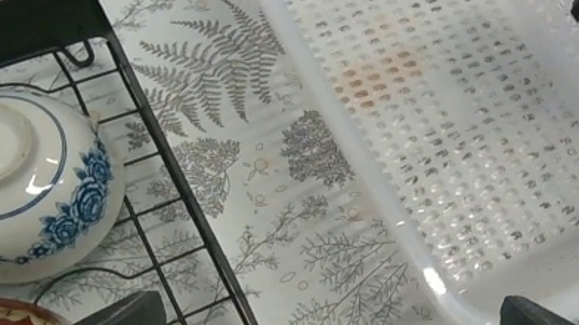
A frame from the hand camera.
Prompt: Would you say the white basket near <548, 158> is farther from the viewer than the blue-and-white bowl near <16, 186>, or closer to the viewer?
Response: farther

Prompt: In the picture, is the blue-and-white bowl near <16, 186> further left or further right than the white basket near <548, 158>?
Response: left

